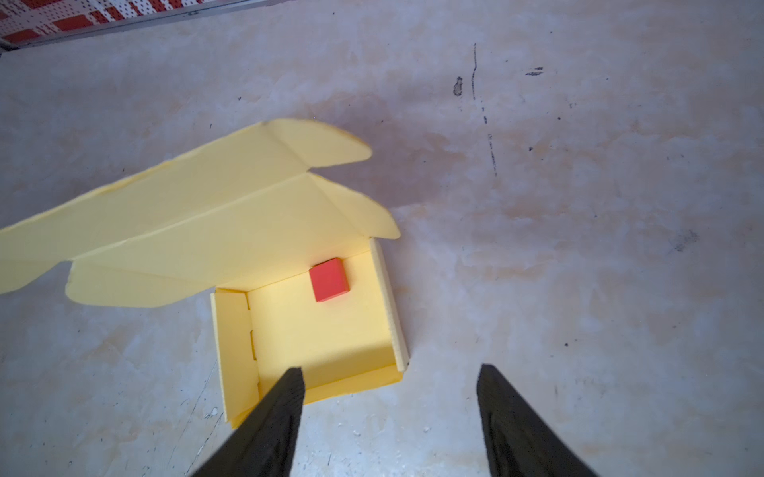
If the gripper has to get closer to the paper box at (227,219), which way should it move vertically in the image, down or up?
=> Up.
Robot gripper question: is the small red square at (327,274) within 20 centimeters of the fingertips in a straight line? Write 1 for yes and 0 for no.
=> 1
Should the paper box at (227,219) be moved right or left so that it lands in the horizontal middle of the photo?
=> Right.
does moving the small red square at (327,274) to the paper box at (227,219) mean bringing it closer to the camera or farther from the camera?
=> Closer.
